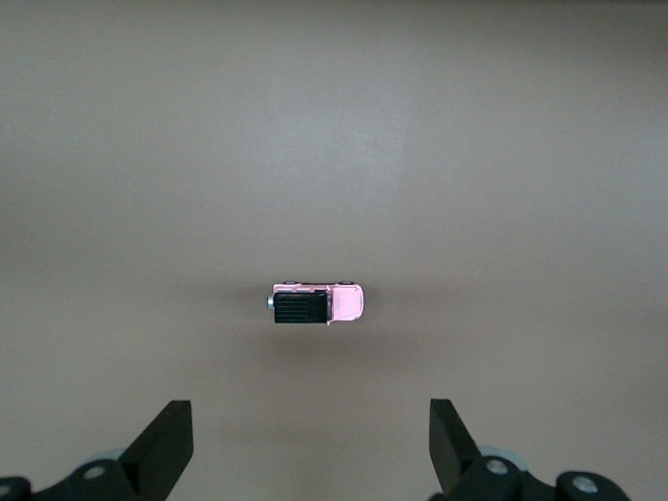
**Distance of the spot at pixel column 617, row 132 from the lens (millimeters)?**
571

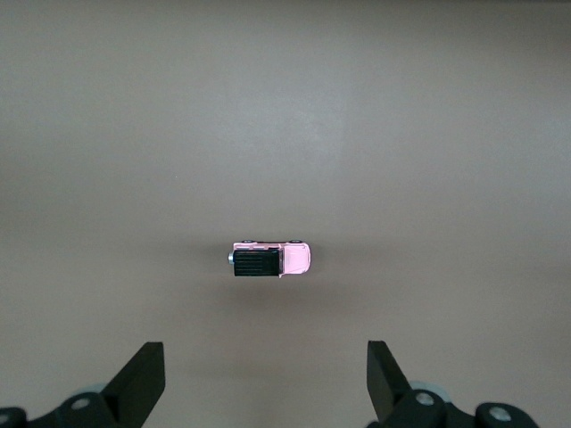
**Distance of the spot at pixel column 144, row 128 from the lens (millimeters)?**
568

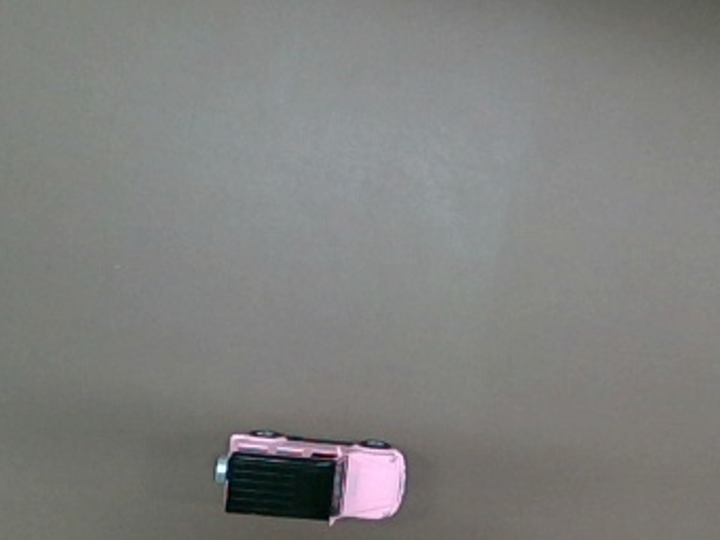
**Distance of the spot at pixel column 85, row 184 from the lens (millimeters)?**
618

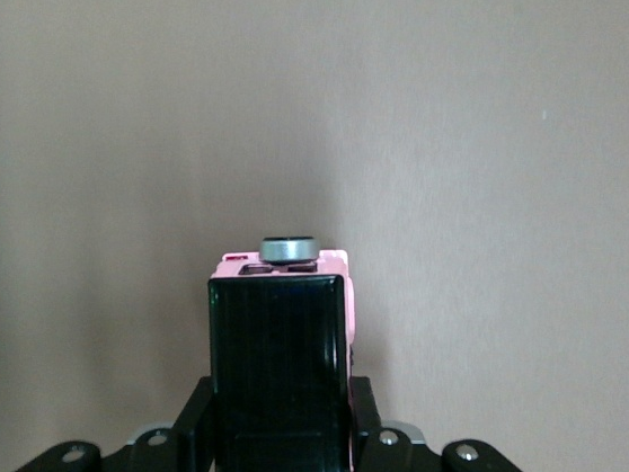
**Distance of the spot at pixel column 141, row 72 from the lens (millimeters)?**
182

